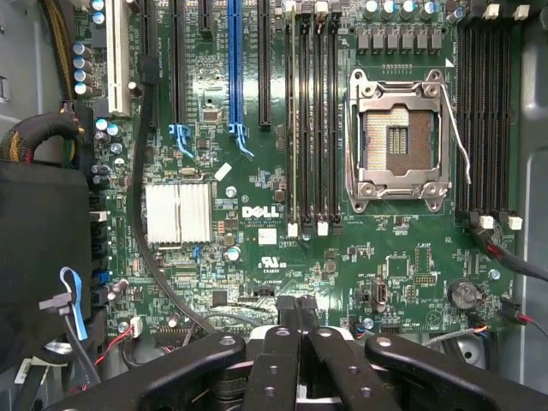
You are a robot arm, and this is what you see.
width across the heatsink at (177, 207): 4.5 cm
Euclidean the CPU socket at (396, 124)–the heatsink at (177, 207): 16.7 cm
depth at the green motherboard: 24.9 cm
